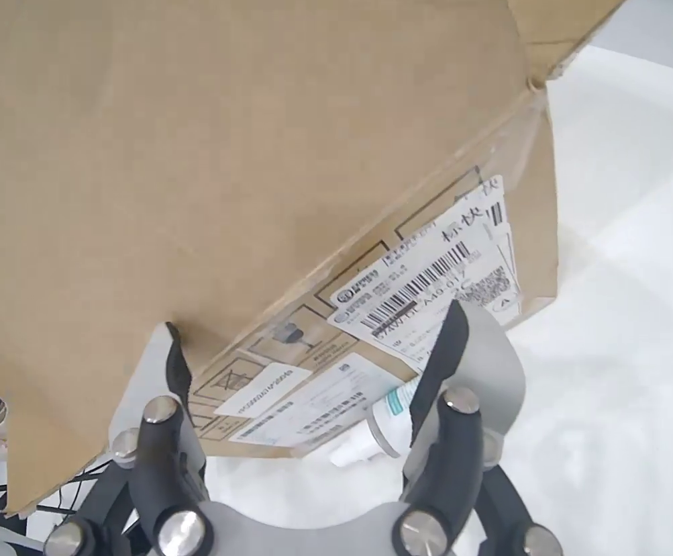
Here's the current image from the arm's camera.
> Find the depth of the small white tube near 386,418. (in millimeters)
In this image, the depth of the small white tube near 386,418 is roughly 215 millimetres.
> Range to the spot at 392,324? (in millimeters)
In camera coordinates, the spot at 392,324 has a depth of 165 millimetres.
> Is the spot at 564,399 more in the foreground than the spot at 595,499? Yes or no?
No.
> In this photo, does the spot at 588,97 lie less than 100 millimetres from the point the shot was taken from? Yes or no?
No.
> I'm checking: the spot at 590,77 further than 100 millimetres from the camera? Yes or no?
Yes.
